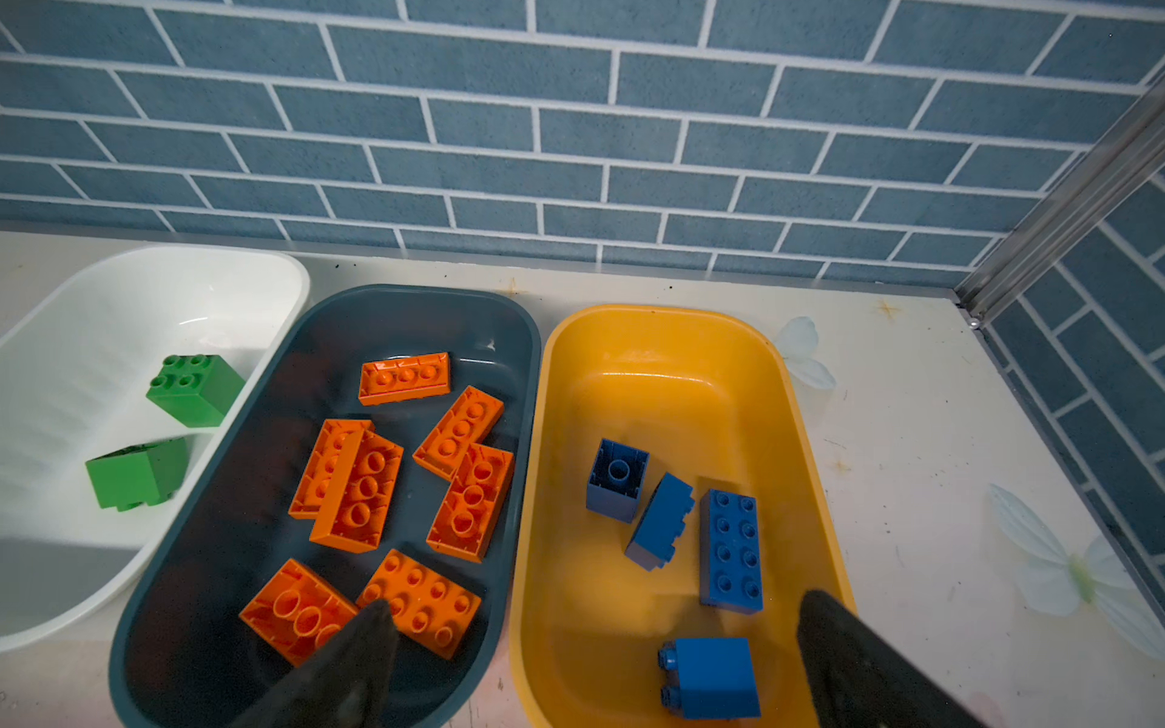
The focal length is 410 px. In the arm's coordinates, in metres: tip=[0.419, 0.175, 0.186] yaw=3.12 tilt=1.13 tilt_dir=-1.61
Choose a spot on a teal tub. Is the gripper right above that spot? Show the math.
Teal tub: at (416, 322)
Spot straight below the gripper: (579, 676)
Error right in the image ≈ -0.129 m
Error up in the image ≈ 0.210 m
Image right, in the arm's axes = (cos(yaw), sin(yaw)) = (cos(3.12), sin(3.12)) = (-1.000, 0.022)
Image up, in the arm's axes = (-sin(yaw), cos(yaw)) = (-0.022, -1.000)
Move = error right * image right + error up * image up = -0.129 * (-1.000, 0.022) + 0.210 * (-0.022, -1.000) = (0.124, -0.213) m
Target = tip + move = (0.419, 0.175) + (0.124, -0.213) = (0.543, -0.038) m
Distance to move = sqrt(0.124^2 + (-0.213)^2) = 0.246 m
Lined up (within 0.02 m)? 0.246 >= 0.02, so no
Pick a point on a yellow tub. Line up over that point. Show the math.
Yellow tub: at (662, 404)
Spot straight below the gripper: (579, 676)
Error right in the image ≈ 0.065 m
Error up in the image ≈ 0.170 m
Image right, in the arm's axes = (cos(yaw), sin(yaw)) = (cos(3.12), sin(3.12)) = (-1.000, 0.022)
Image up, in the arm's axes = (-sin(yaw), cos(yaw)) = (-0.022, -1.000)
Move = error right * image right + error up * image up = 0.065 * (-1.000, 0.022) + 0.170 * (-0.022, -1.000) = (-0.069, -0.169) m
Target = tip + move = (0.419, 0.175) + (-0.069, -0.169) = (0.350, 0.006) m
Distance to move = sqrt((-0.069)^2 + (-0.169)^2) = 0.183 m
Lined up before the move (within 0.02 m)? 0.183 >= 0.02, so no
